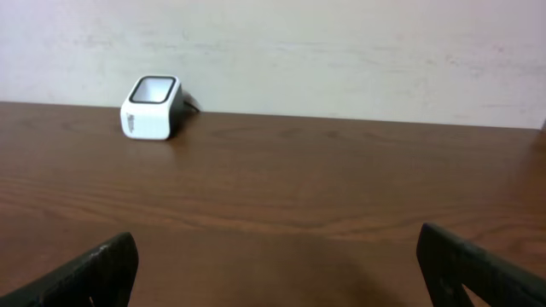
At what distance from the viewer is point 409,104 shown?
1.871 ft

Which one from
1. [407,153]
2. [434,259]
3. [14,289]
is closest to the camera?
[434,259]

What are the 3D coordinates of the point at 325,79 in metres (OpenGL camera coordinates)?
(0.111, 0.147, -0.559)

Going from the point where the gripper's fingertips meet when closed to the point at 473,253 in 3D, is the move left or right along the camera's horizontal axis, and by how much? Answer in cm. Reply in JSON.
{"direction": "right", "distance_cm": 5.4}

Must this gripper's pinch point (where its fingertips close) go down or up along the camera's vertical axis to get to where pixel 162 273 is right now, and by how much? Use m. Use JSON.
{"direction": "down", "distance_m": 0.084}

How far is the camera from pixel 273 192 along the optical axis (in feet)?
1.246

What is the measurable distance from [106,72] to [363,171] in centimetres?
56.2

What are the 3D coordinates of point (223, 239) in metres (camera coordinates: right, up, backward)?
(-0.053, -0.097, -0.308)

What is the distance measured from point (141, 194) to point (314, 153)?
273mm

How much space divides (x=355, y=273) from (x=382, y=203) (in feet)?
0.404

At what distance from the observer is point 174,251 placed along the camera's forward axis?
291mm

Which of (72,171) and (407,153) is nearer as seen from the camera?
(72,171)

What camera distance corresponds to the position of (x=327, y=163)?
444 mm

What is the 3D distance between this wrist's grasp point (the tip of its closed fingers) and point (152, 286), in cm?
21.5

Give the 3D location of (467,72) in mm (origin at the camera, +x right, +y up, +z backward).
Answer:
(380, 154, -530)

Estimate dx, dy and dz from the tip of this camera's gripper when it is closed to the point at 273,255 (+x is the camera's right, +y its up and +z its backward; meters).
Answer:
(0.003, -0.073, -0.195)

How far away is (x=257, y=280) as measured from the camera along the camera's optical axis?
264 mm

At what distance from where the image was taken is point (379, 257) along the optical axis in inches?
11.43

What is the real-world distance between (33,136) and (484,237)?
715 millimetres

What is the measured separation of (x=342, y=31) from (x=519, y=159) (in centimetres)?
37.8

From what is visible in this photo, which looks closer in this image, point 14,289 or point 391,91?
point 14,289

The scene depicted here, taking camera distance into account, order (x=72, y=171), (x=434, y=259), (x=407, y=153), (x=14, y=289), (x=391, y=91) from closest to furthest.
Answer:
(x=434, y=259), (x=14, y=289), (x=72, y=171), (x=407, y=153), (x=391, y=91)

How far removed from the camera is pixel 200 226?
1.063 feet

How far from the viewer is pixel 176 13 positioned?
52.1 centimetres

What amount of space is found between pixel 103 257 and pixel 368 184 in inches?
14.75

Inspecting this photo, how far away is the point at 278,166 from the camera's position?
1.425 feet

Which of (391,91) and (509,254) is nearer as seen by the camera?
(509,254)
